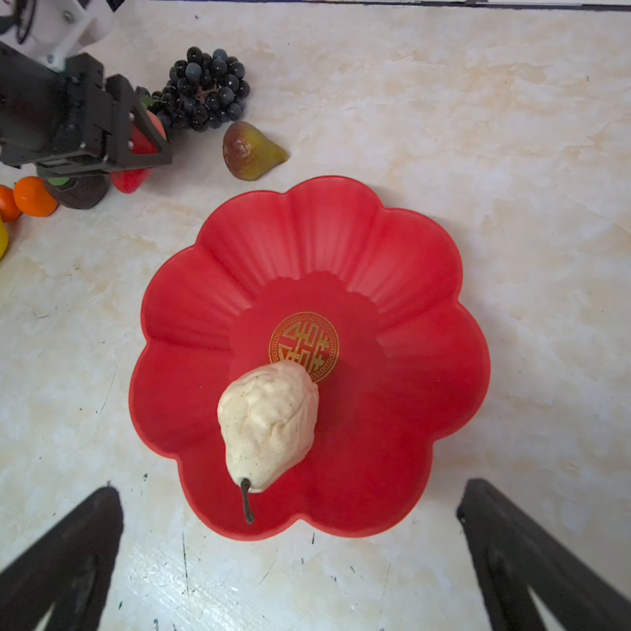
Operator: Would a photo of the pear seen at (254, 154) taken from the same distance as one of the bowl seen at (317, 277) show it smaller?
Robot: Yes.
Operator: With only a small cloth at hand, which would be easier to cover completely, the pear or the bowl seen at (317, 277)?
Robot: The pear.
